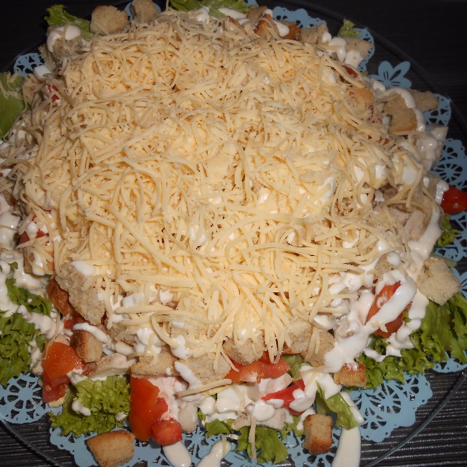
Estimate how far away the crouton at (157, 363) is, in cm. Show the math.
Endpoints: (131, 365), (174, 362)
True span ~ 1.9 cm
Span in the image = sqrt((174 - 131)**2 + (365 - 362)**2) = 43 px
Focal length ~ 470 px
Depth = focal length * true span / span in the image = 470 * 1.9 / 43 = 20.8 cm
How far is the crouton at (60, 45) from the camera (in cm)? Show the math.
Endpoints: (42, 58), (80, 29)
True span ~ 2.9 cm
Span in the image = sqrt((80 - 42)**2 + (58 - 29)**2) = 48 px
Depth = focal length * true span / span in the image = 470 * 2.9 / 48 = 28.4 cm
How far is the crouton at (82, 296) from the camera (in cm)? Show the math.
Endpoints: (60, 268), (101, 319)
True span ~ 3.0 cm
Span in the image = sqrt((101 - 60)**2 + (319 - 268)**2) = 65 px
Depth = focal length * true span / span in the image = 470 * 3.0 / 65 = 21.7 cm
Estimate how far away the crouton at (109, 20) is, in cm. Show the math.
Endpoints: (90, 20), (128, 20)
True span ~ 2.4 cm
Span in the image = 128 - 90 = 38 px
Depth = focal length * true span / span in the image = 470 * 2.4 / 38 = 29.7 cm
